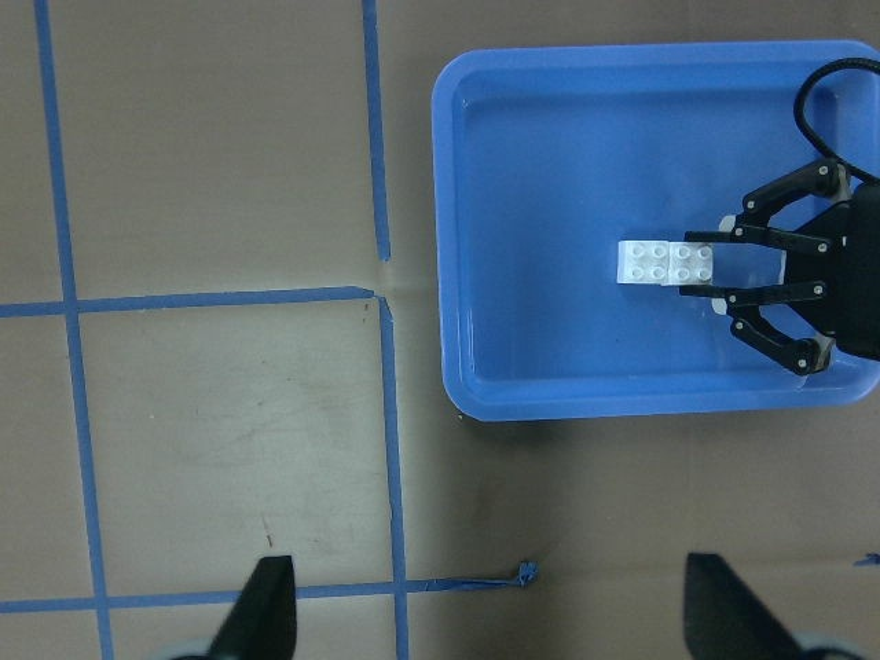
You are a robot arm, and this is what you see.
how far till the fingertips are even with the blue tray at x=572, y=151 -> 34 cm or so.
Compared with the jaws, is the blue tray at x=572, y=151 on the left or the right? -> Hmm, right.
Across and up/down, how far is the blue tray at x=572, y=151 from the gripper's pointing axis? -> Shift 8 cm to the right and 16 cm up.
